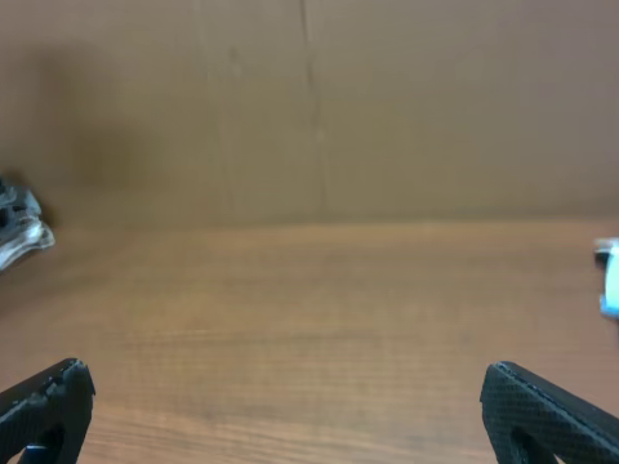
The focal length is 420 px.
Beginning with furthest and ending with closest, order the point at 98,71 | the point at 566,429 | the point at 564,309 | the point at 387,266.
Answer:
the point at 98,71 → the point at 387,266 → the point at 564,309 → the point at 566,429

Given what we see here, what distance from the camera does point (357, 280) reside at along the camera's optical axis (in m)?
0.492

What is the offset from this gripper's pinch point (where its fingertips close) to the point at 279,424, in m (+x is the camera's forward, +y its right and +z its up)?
(0.222, -0.018, -0.112)

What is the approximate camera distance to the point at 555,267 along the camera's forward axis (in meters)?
0.473

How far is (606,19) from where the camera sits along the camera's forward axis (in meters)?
0.486

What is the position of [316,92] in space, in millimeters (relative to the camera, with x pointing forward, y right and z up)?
(566, 9, 189)

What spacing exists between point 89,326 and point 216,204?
10.86 inches

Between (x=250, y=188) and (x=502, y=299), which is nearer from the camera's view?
(x=502, y=299)

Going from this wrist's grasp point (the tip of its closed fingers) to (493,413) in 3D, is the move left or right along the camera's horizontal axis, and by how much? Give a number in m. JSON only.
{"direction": "right", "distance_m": 0.046}

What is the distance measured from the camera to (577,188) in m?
0.574

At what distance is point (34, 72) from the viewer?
60.6 centimetres

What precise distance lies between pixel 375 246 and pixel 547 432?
1.604 feet

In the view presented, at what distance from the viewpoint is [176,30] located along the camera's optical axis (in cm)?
54.9

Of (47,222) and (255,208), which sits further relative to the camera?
(47,222)

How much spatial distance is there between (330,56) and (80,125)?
1.326 feet

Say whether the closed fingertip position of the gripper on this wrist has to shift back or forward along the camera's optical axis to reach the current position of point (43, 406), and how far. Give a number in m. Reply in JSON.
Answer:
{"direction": "back", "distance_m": 0.020}

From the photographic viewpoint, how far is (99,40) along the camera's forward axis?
57.0 cm

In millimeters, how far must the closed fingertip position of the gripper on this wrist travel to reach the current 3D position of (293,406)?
259

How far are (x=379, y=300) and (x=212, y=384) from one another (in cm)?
19.2

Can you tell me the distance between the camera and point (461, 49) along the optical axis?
1.704ft

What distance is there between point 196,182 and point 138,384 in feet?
1.178

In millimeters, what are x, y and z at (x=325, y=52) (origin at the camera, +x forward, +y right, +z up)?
(541, 20, 233)

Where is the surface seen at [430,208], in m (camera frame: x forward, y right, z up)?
(0.619, 0.175, 0.035)

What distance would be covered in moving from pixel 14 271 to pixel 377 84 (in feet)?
1.960

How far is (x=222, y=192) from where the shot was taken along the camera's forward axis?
0.655m

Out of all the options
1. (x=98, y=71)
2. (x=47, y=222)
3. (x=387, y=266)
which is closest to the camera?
(x=387, y=266)

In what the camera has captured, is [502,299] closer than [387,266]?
Yes
